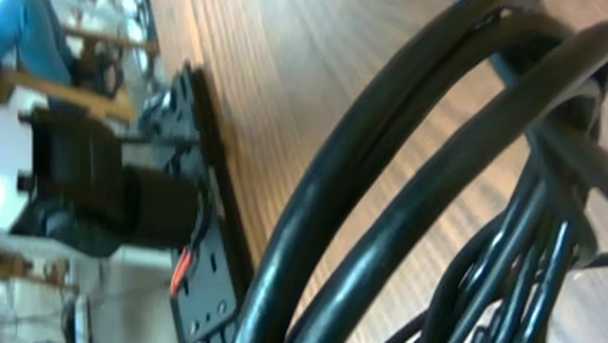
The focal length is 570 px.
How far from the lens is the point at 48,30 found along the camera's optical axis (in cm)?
183.4

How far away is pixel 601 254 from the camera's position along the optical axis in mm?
246

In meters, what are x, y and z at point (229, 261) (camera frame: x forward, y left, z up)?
(0.412, 0.055, -0.066)

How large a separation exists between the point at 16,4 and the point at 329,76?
5.446 ft

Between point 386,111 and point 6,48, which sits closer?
point 386,111

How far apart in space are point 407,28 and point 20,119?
246 mm

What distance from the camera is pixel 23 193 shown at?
32.7 centimetres

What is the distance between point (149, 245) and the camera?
417 mm

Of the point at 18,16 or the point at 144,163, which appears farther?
the point at 18,16

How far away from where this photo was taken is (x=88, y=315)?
7.888 ft

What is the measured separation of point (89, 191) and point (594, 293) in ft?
0.928

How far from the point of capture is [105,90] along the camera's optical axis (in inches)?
85.23

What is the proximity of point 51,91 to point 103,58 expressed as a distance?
0.397 metres

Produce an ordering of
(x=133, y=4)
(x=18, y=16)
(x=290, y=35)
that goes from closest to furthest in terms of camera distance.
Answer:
(x=290, y=35), (x=18, y=16), (x=133, y=4)

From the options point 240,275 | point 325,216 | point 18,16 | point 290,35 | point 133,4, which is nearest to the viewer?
point 325,216

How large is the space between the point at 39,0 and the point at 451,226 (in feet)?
5.999

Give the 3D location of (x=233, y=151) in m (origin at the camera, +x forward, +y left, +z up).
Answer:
(0.478, 0.060, 0.016)

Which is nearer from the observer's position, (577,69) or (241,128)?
(577,69)

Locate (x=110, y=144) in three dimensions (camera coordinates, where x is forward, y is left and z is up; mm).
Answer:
(377, 131, 18)

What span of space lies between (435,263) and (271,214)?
148mm

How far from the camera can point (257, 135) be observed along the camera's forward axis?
45.7 centimetres

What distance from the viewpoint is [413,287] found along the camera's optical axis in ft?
1.050

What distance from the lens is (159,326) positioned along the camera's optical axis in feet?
6.474
